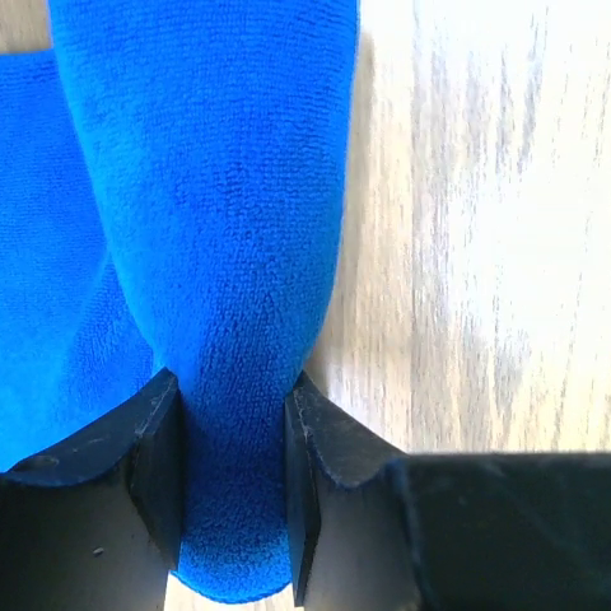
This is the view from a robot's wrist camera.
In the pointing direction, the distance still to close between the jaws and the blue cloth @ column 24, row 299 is 31 millimetres.
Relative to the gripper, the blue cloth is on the left.
